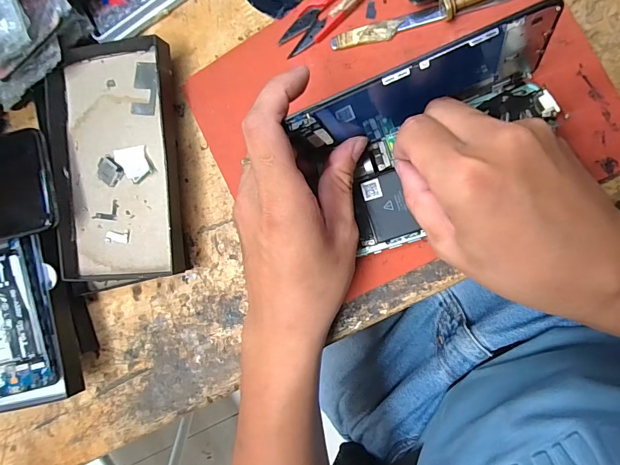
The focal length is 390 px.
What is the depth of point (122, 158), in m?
0.277
